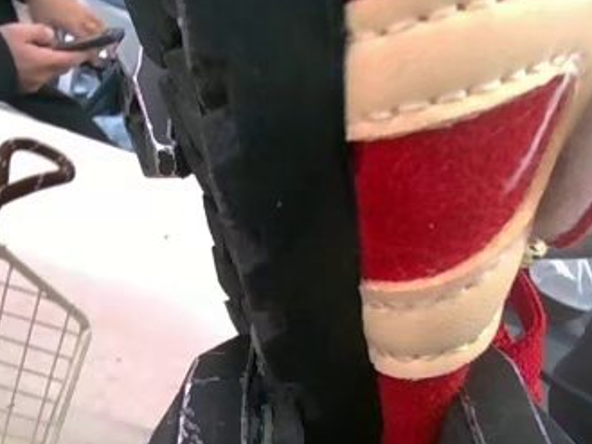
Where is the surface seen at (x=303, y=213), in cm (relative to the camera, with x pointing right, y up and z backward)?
(0.1, 0.1, -6.1)

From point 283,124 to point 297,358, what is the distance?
0.023 m

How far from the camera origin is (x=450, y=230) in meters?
0.061

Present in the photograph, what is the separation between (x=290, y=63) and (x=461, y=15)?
0.014m

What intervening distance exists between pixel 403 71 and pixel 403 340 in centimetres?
2.4

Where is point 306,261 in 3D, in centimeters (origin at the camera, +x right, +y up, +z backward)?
(0.1, -0.4, -6.3)

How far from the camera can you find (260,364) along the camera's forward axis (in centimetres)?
7.1

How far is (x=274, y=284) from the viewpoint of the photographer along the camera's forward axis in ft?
0.210

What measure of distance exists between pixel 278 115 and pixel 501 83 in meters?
0.018

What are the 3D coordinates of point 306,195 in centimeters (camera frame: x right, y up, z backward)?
(0.1, 0.2, -6.1)

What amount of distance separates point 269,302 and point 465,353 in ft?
0.064

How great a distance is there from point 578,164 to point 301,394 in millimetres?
33

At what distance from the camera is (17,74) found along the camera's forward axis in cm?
95.7

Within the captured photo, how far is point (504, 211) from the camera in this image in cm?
6.2

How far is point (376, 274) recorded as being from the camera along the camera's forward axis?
0.063m

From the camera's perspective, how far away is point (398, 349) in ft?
0.215

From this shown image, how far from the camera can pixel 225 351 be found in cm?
7.7

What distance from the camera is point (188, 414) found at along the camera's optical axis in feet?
0.221
